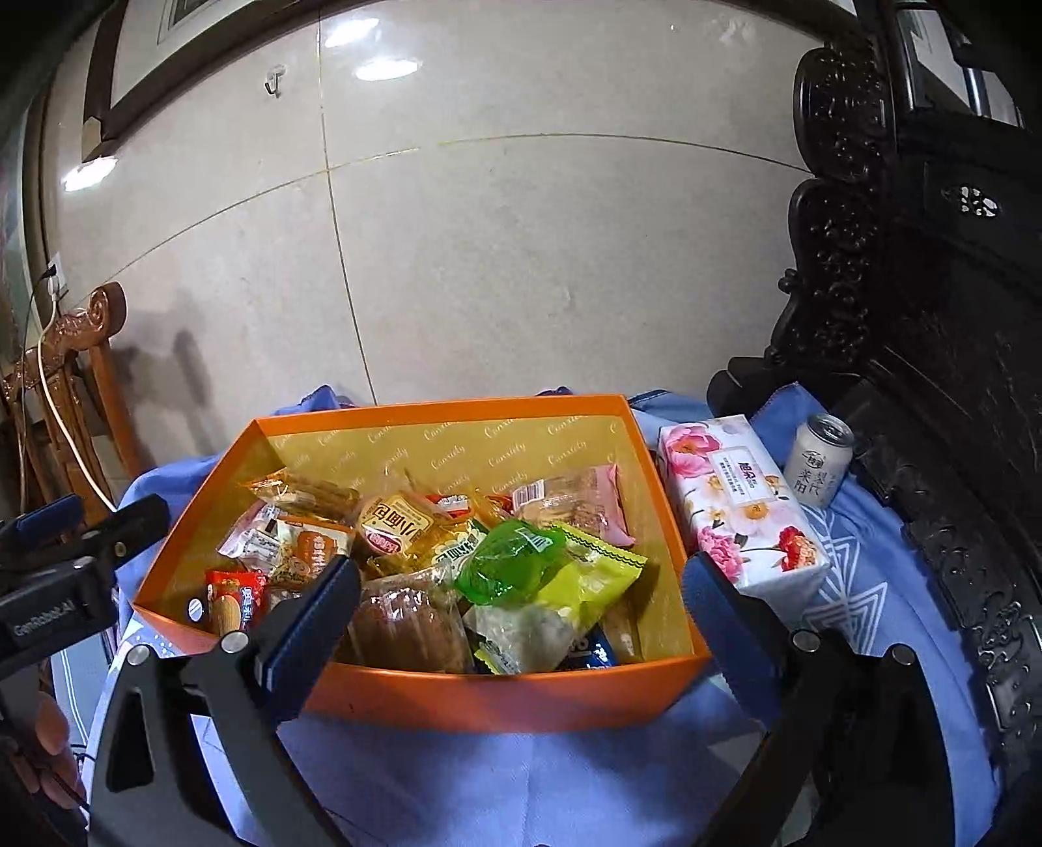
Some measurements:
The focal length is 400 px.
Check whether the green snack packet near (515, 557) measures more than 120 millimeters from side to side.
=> Nope.
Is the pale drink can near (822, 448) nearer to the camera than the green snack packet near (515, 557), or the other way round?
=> The green snack packet.
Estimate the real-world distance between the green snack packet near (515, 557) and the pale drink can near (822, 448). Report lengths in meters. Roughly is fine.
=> 0.29 meters.
